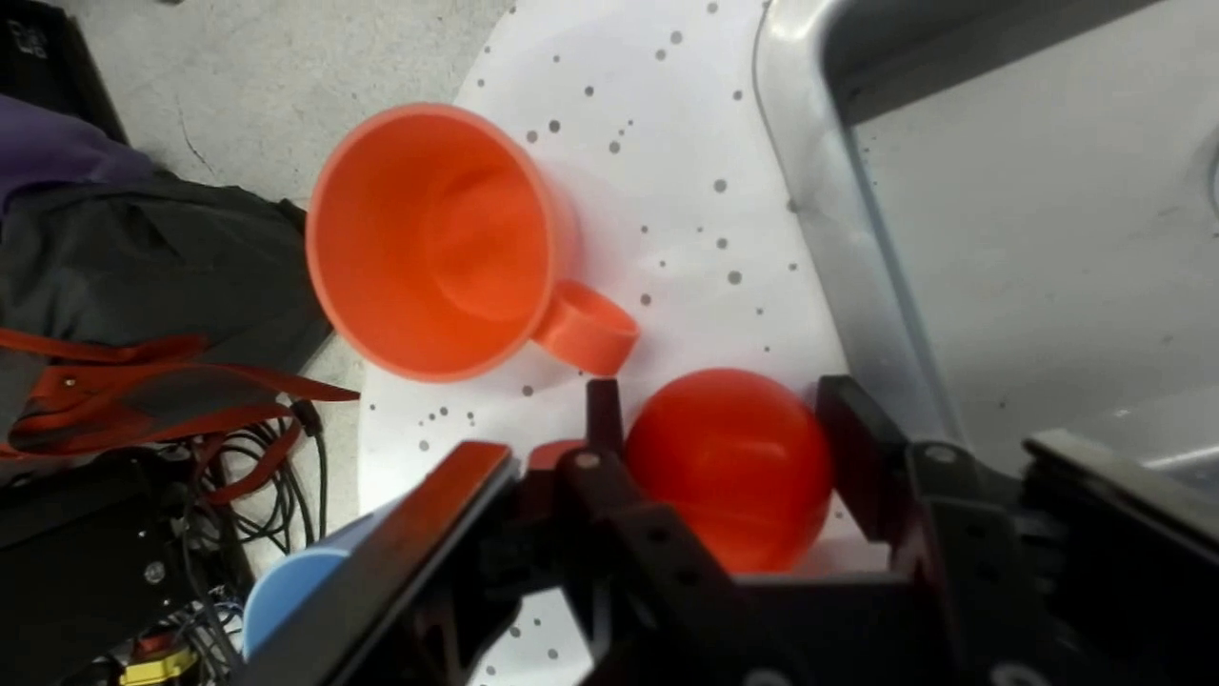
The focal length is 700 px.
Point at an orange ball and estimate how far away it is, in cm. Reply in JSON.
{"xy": [726, 441], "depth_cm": 14.3}
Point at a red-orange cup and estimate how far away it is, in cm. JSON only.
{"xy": [442, 239], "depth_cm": 18.8}
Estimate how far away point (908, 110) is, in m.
0.207
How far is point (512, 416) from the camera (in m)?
0.196
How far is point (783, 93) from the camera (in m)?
0.160
